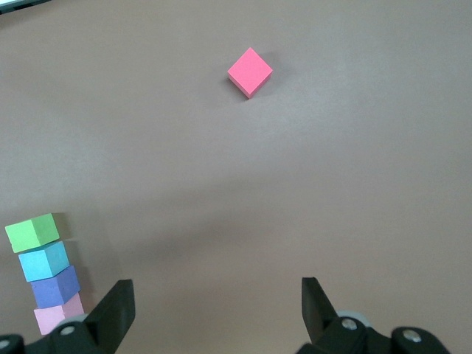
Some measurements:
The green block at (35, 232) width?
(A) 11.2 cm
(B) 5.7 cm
(B) 5.7 cm
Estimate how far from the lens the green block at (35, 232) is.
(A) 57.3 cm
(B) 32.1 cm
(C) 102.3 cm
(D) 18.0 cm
(A) 57.3 cm
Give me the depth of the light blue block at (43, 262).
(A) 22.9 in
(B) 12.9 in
(A) 22.9 in
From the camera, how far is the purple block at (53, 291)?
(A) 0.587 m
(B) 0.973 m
(A) 0.587 m
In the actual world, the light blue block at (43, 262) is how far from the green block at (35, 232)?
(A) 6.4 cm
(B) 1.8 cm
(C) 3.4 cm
(A) 6.4 cm
